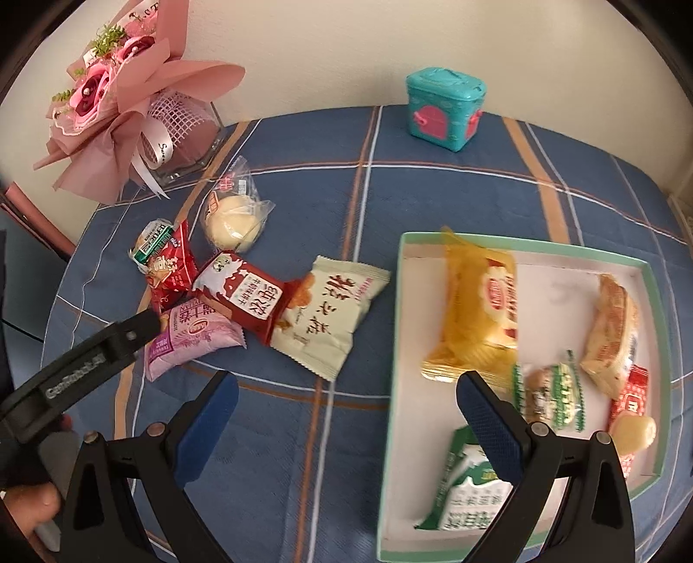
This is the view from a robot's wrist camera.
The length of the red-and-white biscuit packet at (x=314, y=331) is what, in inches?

3.4 inches.

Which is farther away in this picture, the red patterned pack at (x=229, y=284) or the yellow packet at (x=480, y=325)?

The red patterned pack sits farther back.

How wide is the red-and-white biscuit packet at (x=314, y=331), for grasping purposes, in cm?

Roughly 5.4 centimetres.

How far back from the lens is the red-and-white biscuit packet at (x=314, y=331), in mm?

That's 187 millimetres.

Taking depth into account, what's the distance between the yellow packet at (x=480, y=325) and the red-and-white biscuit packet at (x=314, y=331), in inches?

Straight line: 4.4 inches.

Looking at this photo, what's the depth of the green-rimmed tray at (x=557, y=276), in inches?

Roughly 7.2 inches.

